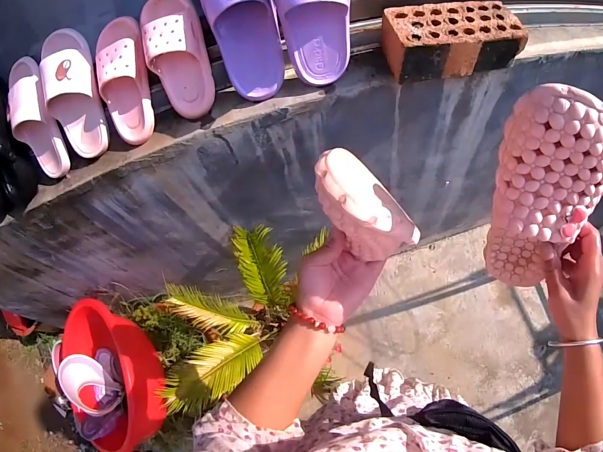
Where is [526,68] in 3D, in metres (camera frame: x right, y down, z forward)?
(0.429, -0.309, 0.526)

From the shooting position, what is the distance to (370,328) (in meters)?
1.410

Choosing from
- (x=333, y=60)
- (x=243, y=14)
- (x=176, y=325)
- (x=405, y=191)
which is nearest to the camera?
(x=243, y=14)

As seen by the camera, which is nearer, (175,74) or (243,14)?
(243,14)

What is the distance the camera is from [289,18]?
0.420m

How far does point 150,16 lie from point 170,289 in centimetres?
74.1

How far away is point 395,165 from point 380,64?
0.979ft

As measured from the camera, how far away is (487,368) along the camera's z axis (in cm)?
124.3

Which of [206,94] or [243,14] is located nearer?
[243,14]

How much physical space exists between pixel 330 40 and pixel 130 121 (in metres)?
0.363

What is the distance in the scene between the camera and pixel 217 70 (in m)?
0.548

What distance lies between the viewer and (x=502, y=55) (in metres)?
0.456

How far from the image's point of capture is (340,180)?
0.285 meters

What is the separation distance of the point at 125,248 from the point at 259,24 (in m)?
0.676

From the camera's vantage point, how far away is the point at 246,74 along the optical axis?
1.668 ft

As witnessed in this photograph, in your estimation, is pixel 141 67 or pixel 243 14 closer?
pixel 243 14

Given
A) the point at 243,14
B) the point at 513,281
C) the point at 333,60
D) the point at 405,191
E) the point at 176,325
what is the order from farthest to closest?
the point at 176,325 → the point at 405,191 → the point at 333,60 → the point at 243,14 → the point at 513,281

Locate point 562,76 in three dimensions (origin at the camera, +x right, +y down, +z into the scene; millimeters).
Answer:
(564, -331, 557)

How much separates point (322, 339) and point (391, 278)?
1.147 metres

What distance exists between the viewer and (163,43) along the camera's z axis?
1.453 ft

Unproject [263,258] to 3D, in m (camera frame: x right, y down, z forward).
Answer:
(-0.109, 0.091, 0.978)

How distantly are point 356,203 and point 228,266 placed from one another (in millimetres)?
914

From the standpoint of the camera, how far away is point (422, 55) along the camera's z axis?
445 millimetres
